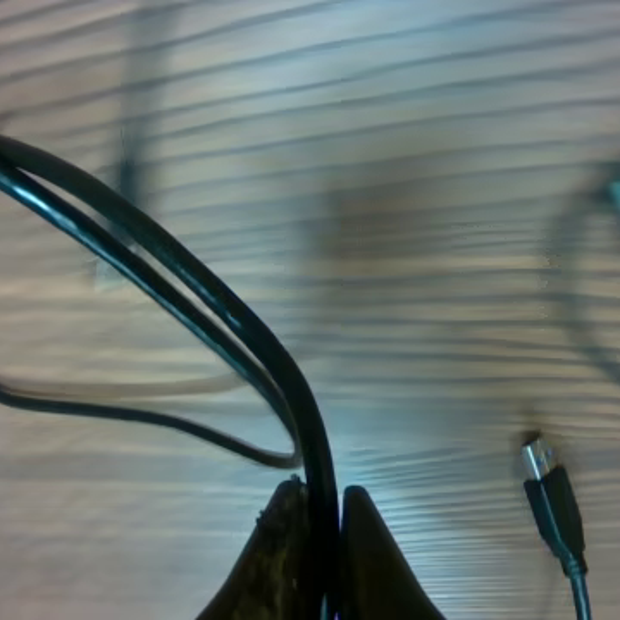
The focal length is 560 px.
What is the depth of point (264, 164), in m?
0.18
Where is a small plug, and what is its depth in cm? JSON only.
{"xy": [550, 491], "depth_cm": 20.4}
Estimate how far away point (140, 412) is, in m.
0.21
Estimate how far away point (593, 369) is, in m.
0.19
